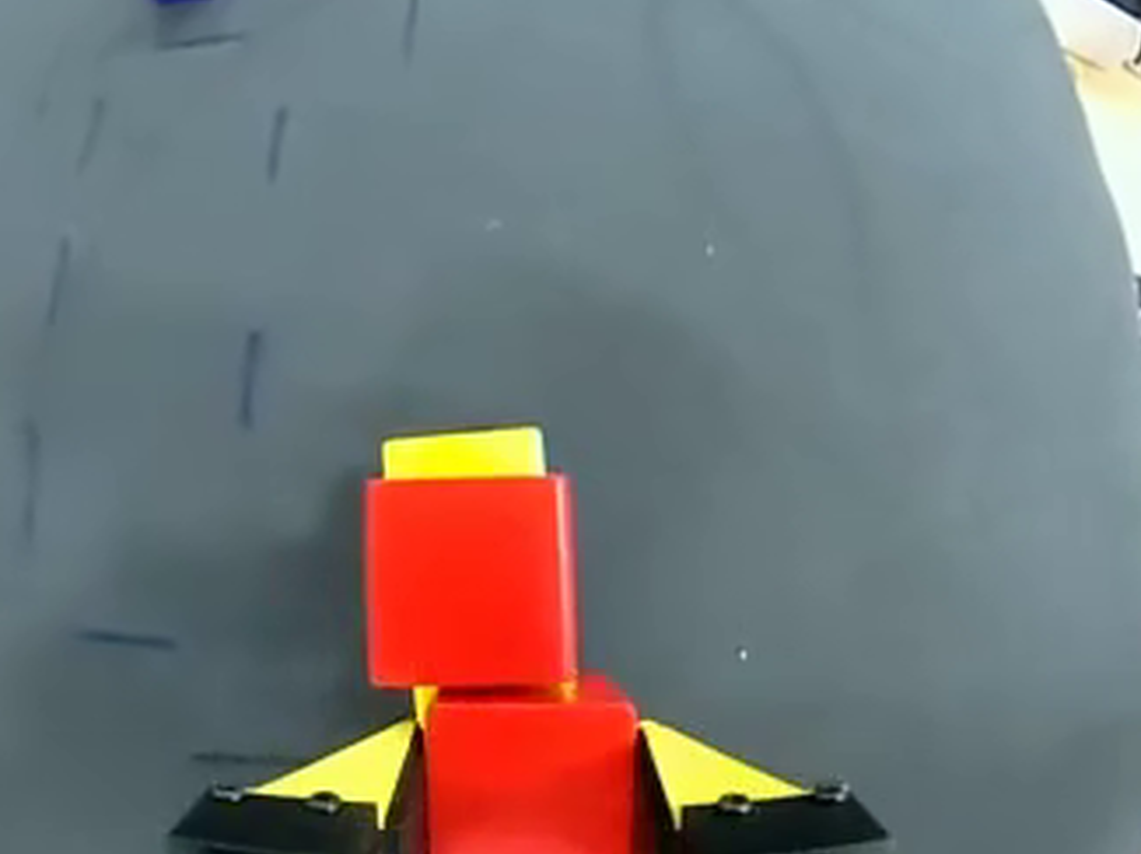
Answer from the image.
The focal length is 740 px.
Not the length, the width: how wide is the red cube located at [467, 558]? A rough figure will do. Best guess: 3 centimeters.
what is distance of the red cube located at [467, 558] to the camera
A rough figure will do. It's about 10 centimeters away.
